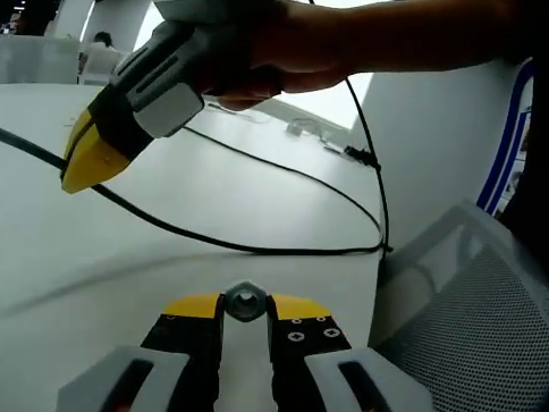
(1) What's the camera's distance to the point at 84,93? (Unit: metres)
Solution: 0.563 m.
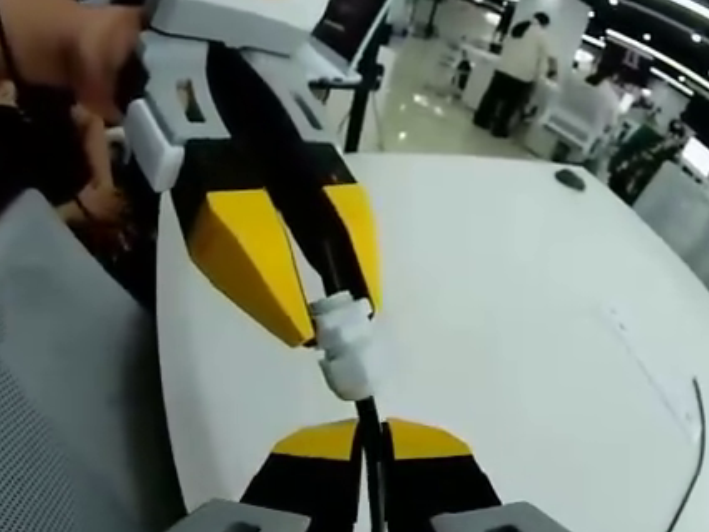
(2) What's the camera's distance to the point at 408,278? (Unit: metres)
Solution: 0.422 m.
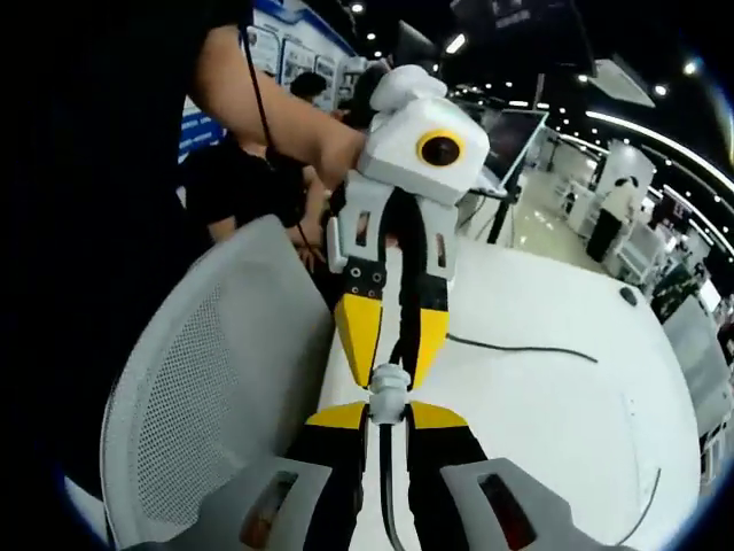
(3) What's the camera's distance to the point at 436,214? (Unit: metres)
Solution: 0.165 m.
